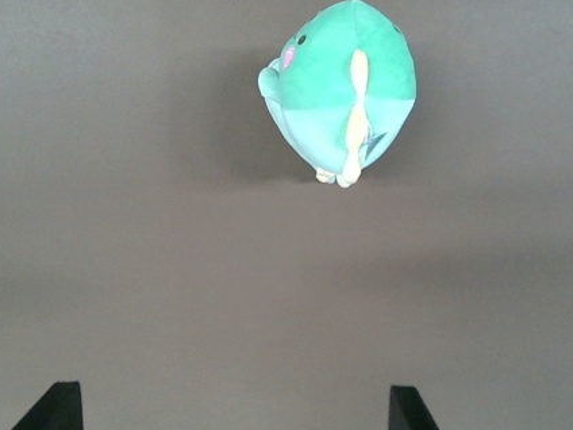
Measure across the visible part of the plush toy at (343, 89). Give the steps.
True size: about 10.5 cm
Edges: (291, 37), (393, 139)
Apparent size = sqrt((393 - 291)^2 + (139 - 37)^2) = 144 px
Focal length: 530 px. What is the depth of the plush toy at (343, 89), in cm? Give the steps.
Depth = focal length * true size / apparent size = 530 * 10.5 / 144 = 38.6 cm
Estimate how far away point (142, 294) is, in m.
0.586
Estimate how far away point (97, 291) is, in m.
0.584
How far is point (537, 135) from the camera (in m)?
0.553
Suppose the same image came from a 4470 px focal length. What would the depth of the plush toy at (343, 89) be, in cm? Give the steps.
Depth = focal length * true size / apparent size = 4470 * 10.5 / 144 = 325.9 cm
